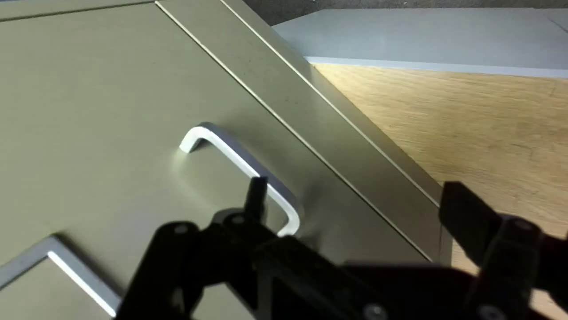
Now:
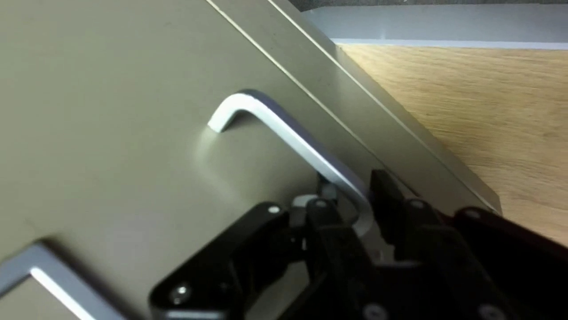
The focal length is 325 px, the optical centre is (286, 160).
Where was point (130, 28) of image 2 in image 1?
[121, 72]
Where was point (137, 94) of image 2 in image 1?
[125, 128]
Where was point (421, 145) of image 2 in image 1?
[381, 154]
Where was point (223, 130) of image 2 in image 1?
[192, 151]
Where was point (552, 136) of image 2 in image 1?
[495, 147]
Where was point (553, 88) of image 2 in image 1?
[493, 106]
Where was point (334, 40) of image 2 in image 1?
[310, 59]
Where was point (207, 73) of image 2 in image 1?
[182, 105]
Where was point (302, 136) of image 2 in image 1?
[247, 161]
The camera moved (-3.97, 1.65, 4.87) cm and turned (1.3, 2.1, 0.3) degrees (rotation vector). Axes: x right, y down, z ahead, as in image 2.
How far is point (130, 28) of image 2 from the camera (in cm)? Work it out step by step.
Match in image 1: (121, 72)
Lens distortion: small
Without the rotation = (121, 72) rotated by (-1.3, -2.1, -0.3) degrees = (106, 79)
Parallax in y = 79 - 28 = 51 px
Pixels from centre = 79 - 160 = -81 px
Depth = (focal length * move down - pixels from centre * move ahead) / parallax = (325 * 1.65 - (-81) * 4.87) / 51 = (536.25 - (-394.47)) / 51 = 930.72 / 51 = 18.2 cm
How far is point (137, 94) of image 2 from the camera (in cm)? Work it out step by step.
Match in image 1: (125, 128)
Lens distortion: small
Without the rotation = (125, 128) rotated by (-1.3, -2.1, -0.3) degrees = (110, 136)
Parallax in y = 136 - 94 = 42 px
Pixels from centre = 136 - 160 = -24 px
Depth = (focal length * move down - pixels from centre * move ahead) / parallax = (325 * 1.65 - (-24) * 4.87) / 42 = (536.25 - (-116.88)) / 42 = 653.13 / 42 = 15.6 cm
